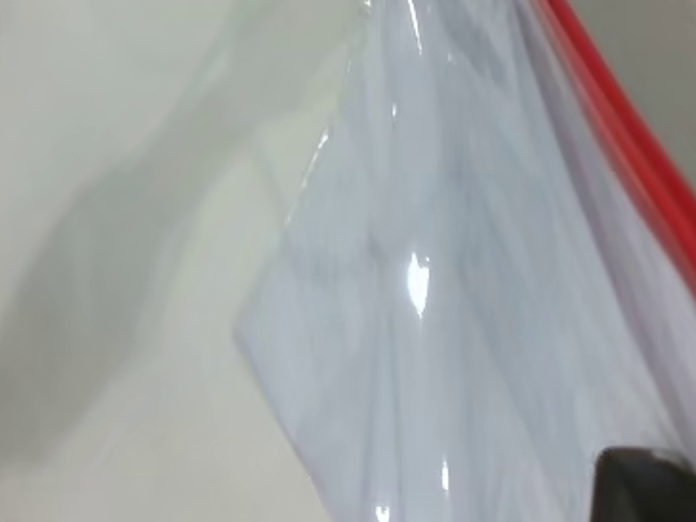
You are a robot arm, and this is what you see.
In terms of distance from the camera, does the surface at column 500, row 298 exceed the surface at column 212, row 88?
No.
need distance the surface at column 323, row 115 to the surface at column 500, row 298
Tell me briefly.
Around 130 mm, point to point.
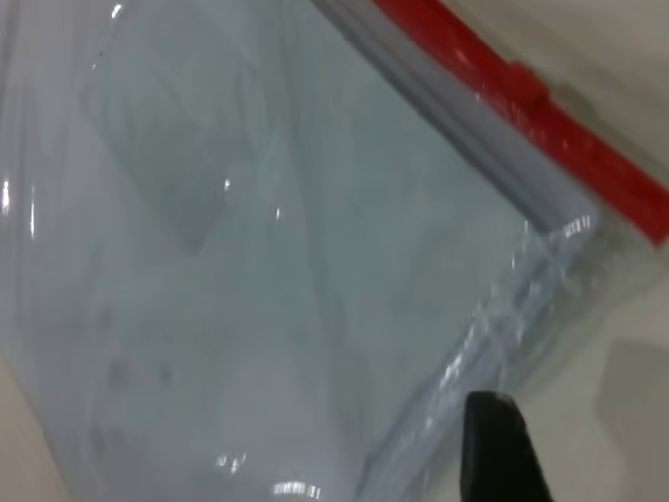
In terms of distance from the camera, does the surface at column 298, row 85 exceed the surface at column 64, row 483?
No.
need distance the surface at column 116, row 148 to the surface at column 448, row 127
Tell me briefly.
Around 146 mm, point to point.
